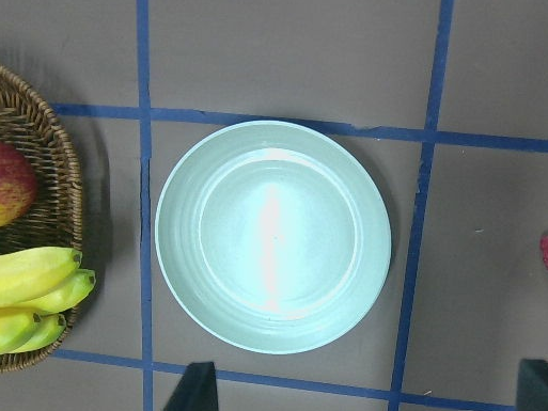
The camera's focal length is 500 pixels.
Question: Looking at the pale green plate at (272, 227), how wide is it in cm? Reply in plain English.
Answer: About 19.7 centimeters, judging by the image.

